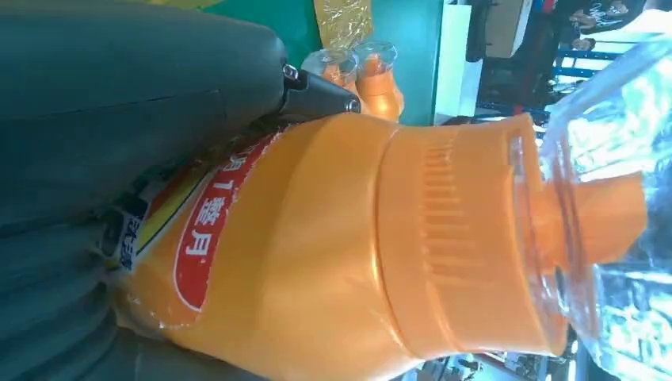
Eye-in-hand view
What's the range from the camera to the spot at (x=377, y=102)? 0.438 m
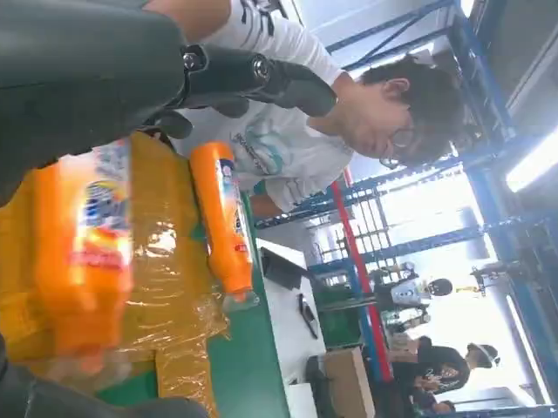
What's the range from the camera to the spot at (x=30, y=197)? 0.326 m
